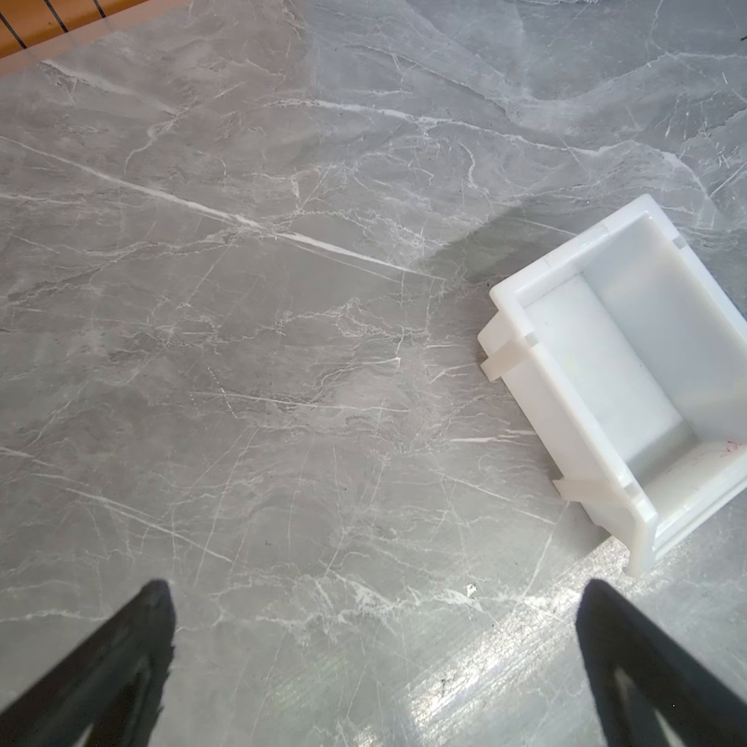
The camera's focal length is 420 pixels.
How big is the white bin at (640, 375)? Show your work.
Actual span ~ 18.4 cm
Edges: (539, 258), (726, 502)
Span in pixels = sqrt((726 - 539)**2 + (502 - 258)**2) = 307 px
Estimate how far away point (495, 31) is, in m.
0.38
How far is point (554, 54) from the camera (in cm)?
37.9
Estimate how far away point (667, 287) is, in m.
0.27
